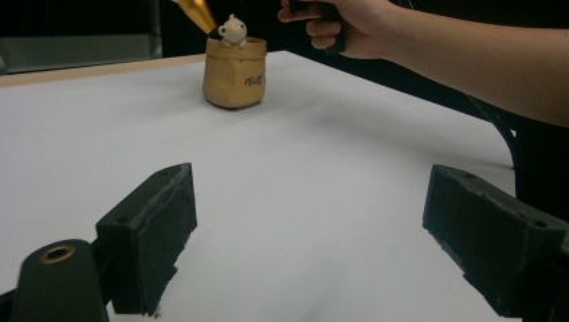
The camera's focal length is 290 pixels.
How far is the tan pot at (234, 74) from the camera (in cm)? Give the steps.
Actual size ≈ 7.4 cm
Opposite edges: (233, 108), (235, 45)
Apparent size = √((235 - 233)² + (108 - 45)²) = 63 px
Depth = focal length · actual size / apparent size = 290 · 7.4 / 63 = 34.1 cm
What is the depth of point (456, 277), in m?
0.212
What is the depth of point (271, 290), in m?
0.176
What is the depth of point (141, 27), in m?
1.775
